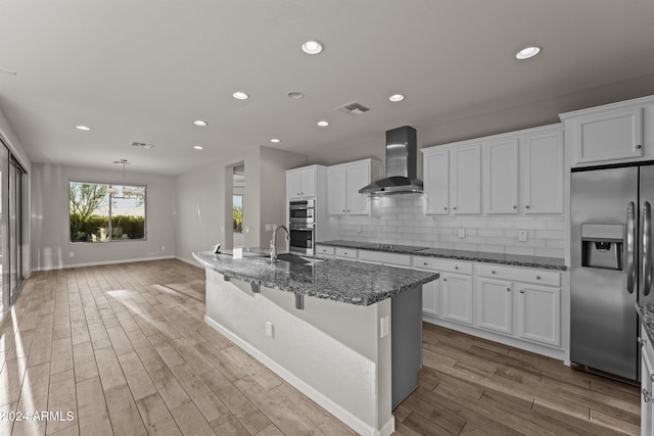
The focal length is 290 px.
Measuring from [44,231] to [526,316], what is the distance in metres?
10.1

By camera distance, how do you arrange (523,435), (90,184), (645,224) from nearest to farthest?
(523,435) → (645,224) → (90,184)

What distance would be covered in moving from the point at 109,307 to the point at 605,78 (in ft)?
21.7

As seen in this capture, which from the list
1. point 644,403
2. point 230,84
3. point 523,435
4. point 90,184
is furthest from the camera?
point 90,184

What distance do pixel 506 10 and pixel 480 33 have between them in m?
0.23

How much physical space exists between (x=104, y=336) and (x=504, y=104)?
5.29 meters

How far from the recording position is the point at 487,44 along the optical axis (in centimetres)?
222

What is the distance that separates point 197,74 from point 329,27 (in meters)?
1.38

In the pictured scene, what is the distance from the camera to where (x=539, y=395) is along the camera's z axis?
2.22 m

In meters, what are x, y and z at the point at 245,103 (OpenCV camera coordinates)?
(-0.94, -1.33, 3.42)

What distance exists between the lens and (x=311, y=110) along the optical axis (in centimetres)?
364

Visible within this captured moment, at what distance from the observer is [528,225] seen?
11.1 ft

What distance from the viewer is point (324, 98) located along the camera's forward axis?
3.26 meters

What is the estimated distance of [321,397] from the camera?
6.88 ft

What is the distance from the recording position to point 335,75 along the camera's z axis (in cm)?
272

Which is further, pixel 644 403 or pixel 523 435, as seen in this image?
pixel 523 435

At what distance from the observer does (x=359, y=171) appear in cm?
476

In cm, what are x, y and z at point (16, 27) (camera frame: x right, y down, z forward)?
(-213, -131, 202)

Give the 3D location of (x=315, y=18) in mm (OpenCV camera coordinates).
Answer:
(-78, -1327, 1958)

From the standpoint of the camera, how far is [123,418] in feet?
6.50

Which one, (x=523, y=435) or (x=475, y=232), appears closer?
(x=523, y=435)

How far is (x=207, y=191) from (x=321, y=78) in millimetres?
5546

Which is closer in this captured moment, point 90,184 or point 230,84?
point 230,84
